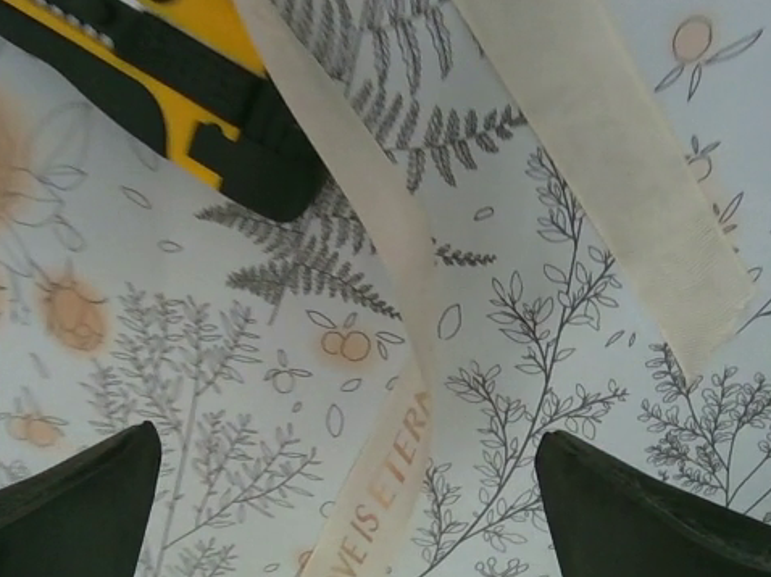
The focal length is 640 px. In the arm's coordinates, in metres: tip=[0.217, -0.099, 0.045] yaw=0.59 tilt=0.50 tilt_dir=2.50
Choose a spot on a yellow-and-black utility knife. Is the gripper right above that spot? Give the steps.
Yellow-and-black utility knife: pixel (158, 74)
Spot straight below the gripper: (369, 382)
Gap right in the image ≈ -0.045 m
Gap up in the image ≈ 0.081 m
Image right, in the arm's axes = (cos(yaw), sin(yaw)) = (cos(0.59), sin(0.59)) = (0.831, 0.556)
Image up, in the arm's axes = (-sin(yaw), cos(yaw)) = (-0.556, 0.831)
Move = gap right × image right + gap up × image up = -0.045 × (0.831, 0.556) + 0.081 × (-0.556, 0.831) = (-0.082, 0.042) m
Target = tip + move = (0.217, -0.099) + (-0.082, 0.042) = (0.135, -0.057) m
Length of the move = √((-0.082)² + 0.042²) = 0.092 m
Lined up (within 0.02 m)? 0.092 ≥ 0.02, so no
